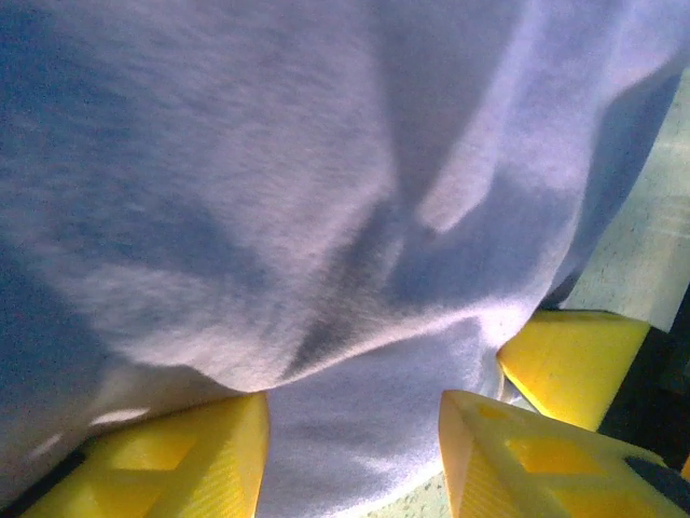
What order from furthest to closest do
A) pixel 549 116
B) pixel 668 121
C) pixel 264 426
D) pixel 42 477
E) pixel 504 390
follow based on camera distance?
pixel 668 121
pixel 504 390
pixel 549 116
pixel 264 426
pixel 42 477

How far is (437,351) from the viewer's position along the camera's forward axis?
12.6 centimetres

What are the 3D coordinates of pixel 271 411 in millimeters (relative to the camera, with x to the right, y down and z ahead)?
(-17, 36, 98)

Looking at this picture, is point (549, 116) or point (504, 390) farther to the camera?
point (504, 390)

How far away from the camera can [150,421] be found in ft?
0.245

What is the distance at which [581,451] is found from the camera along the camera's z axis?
0.064 metres

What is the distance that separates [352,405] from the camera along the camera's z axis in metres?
0.113

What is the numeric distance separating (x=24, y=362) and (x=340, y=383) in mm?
69

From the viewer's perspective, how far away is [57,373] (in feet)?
0.199

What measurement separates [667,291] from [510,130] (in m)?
0.428

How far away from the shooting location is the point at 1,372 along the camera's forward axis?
0.057 meters

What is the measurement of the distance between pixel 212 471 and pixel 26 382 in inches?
1.16

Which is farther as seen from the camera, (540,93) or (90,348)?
(540,93)

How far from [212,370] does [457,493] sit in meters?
0.051

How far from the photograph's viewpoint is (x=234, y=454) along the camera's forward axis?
2.80 inches

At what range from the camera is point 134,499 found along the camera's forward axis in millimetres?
59

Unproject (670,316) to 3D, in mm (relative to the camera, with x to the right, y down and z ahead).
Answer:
(374, 67, 478)

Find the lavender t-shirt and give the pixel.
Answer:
[270, 194]
